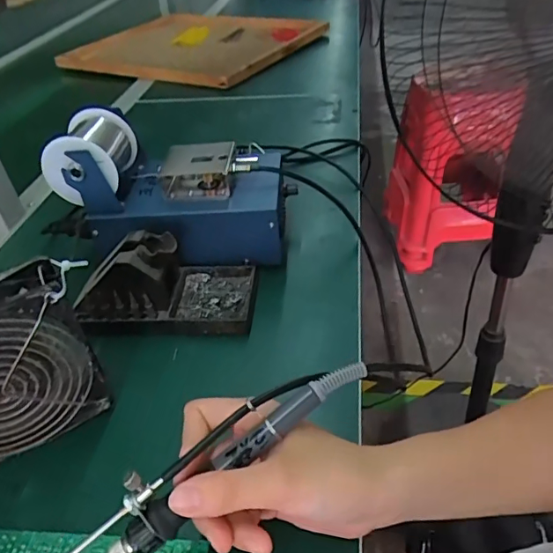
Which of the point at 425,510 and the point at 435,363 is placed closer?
the point at 425,510

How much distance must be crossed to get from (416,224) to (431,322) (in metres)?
0.327

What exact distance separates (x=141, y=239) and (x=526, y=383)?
1.179m

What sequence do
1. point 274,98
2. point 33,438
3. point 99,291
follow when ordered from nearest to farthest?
point 33,438
point 99,291
point 274,98

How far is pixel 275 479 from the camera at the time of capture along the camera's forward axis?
247mm

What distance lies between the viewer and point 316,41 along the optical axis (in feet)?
3.598

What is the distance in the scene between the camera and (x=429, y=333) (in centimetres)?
146.7

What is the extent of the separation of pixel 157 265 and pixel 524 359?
47.24 inches

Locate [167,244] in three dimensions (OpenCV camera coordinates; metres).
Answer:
(-0.092, -0.027, 0.423)

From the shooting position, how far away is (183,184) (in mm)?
515

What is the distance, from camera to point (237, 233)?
18.33 inches

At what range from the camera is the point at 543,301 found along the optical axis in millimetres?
1475

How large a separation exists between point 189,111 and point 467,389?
0.944 m

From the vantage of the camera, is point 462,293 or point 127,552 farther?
point 462,293

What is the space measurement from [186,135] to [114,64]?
0.281 meters

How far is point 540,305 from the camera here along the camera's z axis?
1.468 metres

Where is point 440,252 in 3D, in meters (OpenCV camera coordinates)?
(0.514, -0.076, 1.561)

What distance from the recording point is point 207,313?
437mm

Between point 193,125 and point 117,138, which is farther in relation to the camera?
point 193,125

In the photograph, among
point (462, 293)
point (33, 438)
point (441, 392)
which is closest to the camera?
point (33, 438)

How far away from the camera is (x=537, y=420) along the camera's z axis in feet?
1.061

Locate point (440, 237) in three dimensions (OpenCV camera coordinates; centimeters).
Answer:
(50.6, -12.1, 153.5)

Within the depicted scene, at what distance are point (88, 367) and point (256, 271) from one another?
0.617 feet
